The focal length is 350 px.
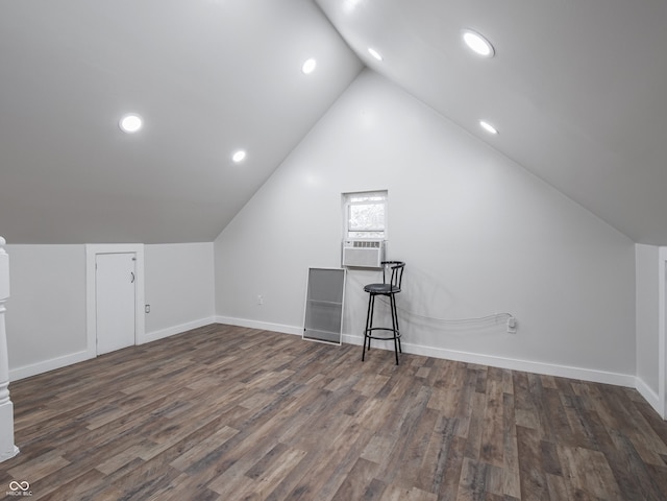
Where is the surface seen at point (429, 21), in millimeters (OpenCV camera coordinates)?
(487, -1156, 1789)

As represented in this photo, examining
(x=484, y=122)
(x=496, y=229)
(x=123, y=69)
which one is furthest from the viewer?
(x=496, y=229)

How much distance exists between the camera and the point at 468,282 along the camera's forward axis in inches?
144

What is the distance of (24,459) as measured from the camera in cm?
211

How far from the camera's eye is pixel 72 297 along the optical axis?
366cm

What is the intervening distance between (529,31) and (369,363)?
10.2 feet

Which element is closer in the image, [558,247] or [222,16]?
[222,16]

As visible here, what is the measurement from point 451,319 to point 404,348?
24.5 inches

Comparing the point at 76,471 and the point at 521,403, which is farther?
the point at 521,403

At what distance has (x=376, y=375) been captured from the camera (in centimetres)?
337

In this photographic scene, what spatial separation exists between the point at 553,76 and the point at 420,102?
2.58 m

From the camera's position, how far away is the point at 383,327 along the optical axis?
413 cm

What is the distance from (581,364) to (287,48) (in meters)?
3.93

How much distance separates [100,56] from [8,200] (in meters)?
1.45

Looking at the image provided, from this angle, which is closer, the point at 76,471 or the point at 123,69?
the point at 76,471

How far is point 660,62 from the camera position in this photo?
0.93 metres

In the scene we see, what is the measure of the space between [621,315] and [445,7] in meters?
3.03

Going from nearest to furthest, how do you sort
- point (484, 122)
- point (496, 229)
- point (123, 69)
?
1. point (123, 69)
2. point (484, 122)
3. point (496, 229)

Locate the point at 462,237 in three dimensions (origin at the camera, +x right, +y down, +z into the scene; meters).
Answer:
(1.34, -0.14, 3.69)

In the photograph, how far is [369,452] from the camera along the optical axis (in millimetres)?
2180

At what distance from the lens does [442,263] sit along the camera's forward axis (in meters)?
3.78

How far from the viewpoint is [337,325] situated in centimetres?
435

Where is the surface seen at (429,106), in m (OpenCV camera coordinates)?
(1.02, -1.52, 3.76)
